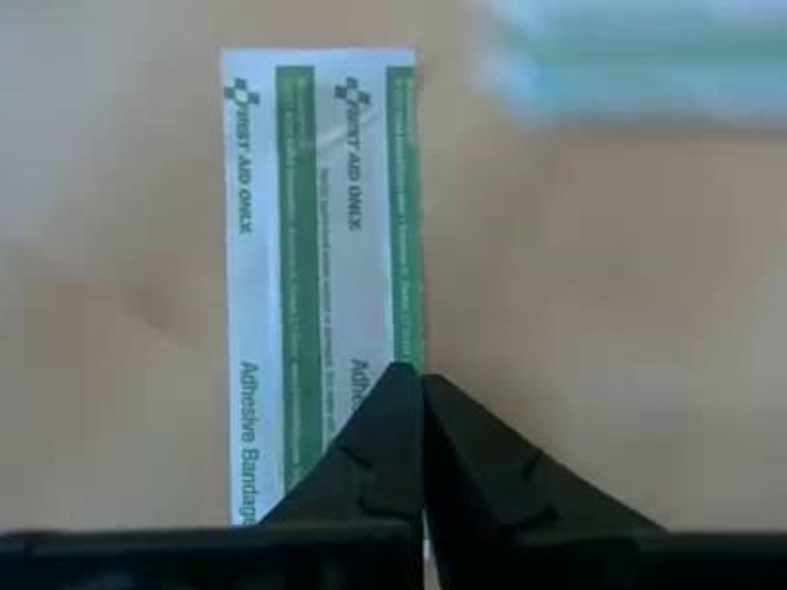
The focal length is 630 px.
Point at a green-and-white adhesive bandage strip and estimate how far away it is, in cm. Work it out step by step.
Pixel: (317, 103)
Edge pixels: (228, 287), (421, 283)
Size in the image = sqrt((421 - 228)**2 + (287 - 283)**2) = 193 px
True size ~ 3.3 cm
Distance from the camera = focal length * true size / size in the image = 630 * 3.3 / 193 = 10.8 cm
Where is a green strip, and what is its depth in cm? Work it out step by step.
Pixel: (404, 112)
Edge pixels: (401, 68), (408, 361)
Size in the image = sqrt((408 - 401)**2 + (361 - 68)**2) = 293 px
True size ~ 5.1 cm
Distance from the camera = focal length * true size / size in the image = 630 * 5.1 / 293 = 11.0 cm
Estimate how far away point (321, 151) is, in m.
0.109
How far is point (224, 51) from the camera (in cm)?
11.2
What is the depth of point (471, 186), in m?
0.108
